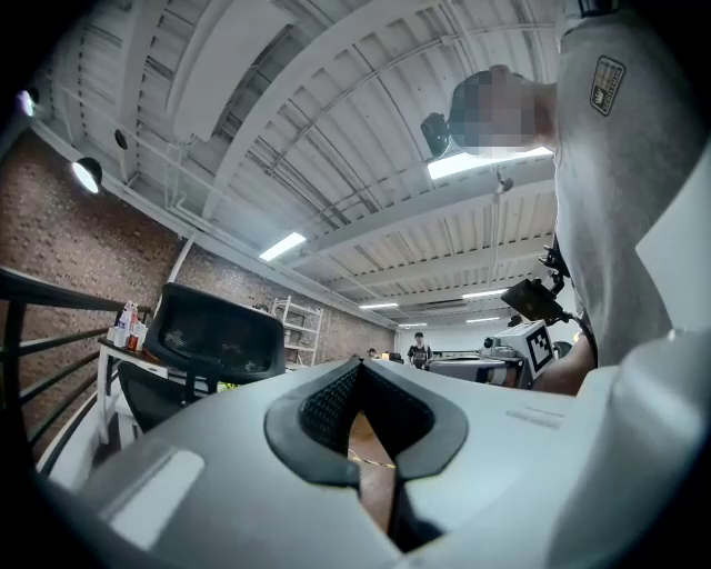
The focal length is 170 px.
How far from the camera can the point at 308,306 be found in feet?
14.808

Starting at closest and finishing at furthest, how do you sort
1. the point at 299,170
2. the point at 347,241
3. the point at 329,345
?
the point at 299,170 < the point at 347,241 < the point at 329,345

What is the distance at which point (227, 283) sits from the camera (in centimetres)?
285.4

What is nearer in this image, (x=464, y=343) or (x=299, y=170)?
(x=299, y=170)

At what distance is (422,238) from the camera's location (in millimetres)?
2767

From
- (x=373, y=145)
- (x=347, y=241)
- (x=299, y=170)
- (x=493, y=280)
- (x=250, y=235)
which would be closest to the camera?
(x=373, y=145)

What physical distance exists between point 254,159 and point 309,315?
11.787 ft

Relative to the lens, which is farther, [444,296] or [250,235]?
[444,296]

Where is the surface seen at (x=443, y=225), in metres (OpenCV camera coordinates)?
(1.352, -0.876, 2.397)

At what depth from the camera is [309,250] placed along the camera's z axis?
2915 millimetres

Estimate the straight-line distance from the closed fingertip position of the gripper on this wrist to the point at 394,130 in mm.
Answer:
1965

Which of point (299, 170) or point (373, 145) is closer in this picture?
point (373, 145)

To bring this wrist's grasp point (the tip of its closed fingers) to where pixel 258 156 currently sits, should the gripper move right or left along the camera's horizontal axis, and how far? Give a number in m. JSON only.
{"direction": "left", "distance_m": 1.219}

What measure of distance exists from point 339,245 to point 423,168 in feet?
5.454

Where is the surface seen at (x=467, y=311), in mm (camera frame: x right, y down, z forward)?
(3115, 885, 4248)

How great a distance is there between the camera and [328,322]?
5.081 metres

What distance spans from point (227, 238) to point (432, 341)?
5.742 m

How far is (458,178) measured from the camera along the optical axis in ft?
5.407

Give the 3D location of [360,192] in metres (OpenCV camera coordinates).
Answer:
(0.037, -1.165, 2.071)

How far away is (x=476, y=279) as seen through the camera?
12.674 feet

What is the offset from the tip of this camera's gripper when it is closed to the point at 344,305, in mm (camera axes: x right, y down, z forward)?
(-418, 732, 5238)

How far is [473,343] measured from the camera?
4.005 m

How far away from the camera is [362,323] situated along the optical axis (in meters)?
6.028

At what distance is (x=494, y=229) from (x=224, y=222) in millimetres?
4980

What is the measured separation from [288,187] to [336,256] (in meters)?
1.854

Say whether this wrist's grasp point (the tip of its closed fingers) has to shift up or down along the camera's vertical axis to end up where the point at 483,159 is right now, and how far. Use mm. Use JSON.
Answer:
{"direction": "up", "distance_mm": 978}

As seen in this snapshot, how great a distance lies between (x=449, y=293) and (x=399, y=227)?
3231 mm
